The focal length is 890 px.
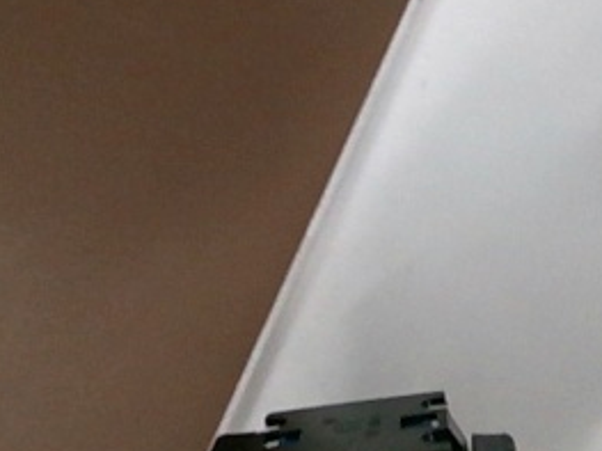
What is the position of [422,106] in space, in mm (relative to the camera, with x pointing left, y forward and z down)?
(-29, 205, -28)

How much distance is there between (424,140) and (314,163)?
0.163ft

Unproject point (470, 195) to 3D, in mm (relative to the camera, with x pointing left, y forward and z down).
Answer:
(-39, 202, -7)

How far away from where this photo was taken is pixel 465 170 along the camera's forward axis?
0.663 ft

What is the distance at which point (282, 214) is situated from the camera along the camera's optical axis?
9.85 inches

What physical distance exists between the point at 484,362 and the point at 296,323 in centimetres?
4.5

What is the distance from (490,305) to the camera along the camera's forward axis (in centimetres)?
20.1

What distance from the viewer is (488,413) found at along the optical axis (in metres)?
0.202

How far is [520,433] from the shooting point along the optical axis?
0.200 meters

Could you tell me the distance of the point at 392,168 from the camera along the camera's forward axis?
0.680ft

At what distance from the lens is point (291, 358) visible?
0.214 meters

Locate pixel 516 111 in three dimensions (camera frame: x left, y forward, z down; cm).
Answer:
(-5.0, 19.8, -2.6)

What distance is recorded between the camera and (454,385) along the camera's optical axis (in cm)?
20.3

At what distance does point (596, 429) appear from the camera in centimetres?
19.8
